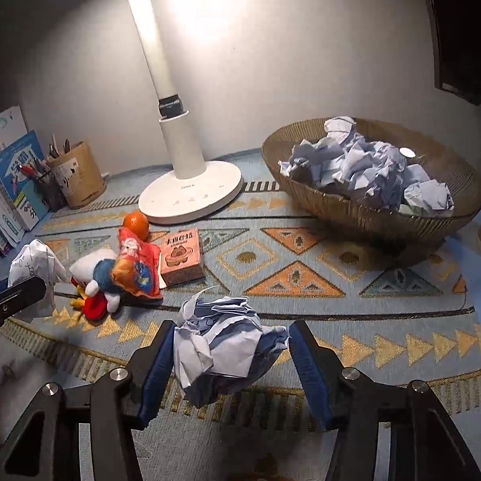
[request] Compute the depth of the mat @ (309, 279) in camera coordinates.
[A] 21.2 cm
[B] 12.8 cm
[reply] [A] 21.2 cm
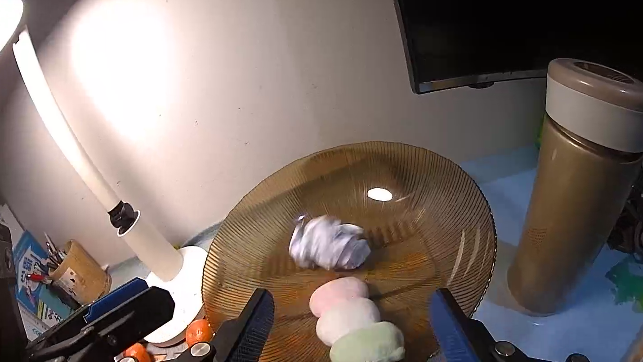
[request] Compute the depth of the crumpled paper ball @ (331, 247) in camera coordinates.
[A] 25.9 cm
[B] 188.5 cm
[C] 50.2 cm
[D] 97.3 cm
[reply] [A] 25.9 cm
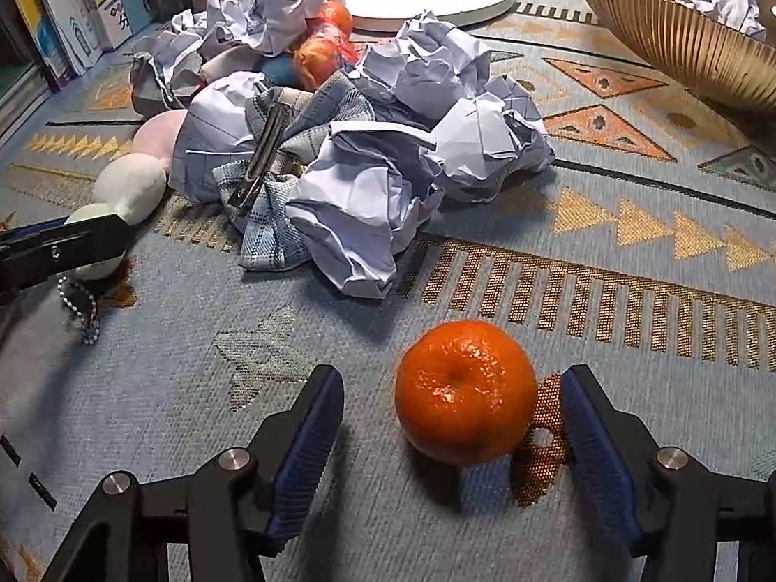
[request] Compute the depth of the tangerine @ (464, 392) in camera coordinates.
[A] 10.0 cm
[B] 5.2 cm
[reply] [A] 10.0 cm
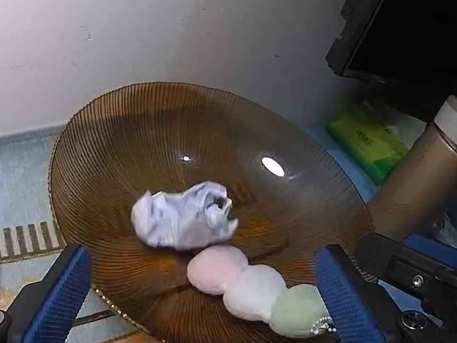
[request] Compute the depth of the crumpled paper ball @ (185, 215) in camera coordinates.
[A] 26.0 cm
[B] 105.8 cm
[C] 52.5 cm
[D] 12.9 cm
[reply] [A] 26.0 cm
